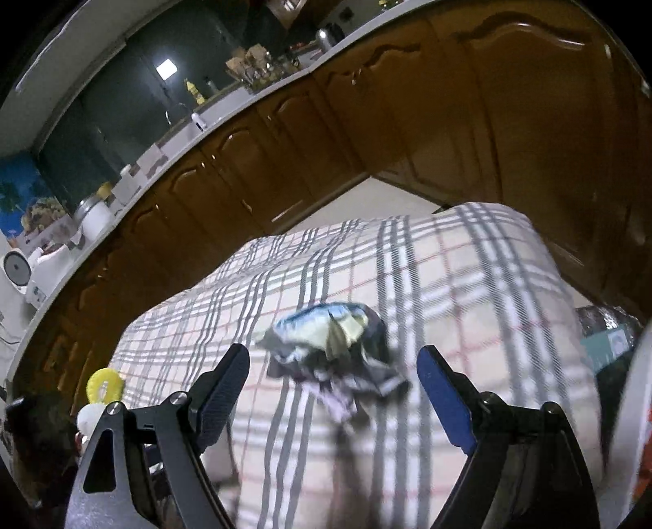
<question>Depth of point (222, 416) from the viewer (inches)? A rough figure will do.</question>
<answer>3in</answer>
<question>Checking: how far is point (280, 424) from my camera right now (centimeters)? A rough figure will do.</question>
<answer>14cm</answer>
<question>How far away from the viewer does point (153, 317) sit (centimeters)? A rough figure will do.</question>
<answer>40cm</answer>
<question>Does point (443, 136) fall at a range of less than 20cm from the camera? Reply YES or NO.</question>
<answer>NO</answer>
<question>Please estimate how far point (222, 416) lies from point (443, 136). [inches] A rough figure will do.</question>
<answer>32in</answer>
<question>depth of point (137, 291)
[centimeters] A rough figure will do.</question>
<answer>121cm</answer>
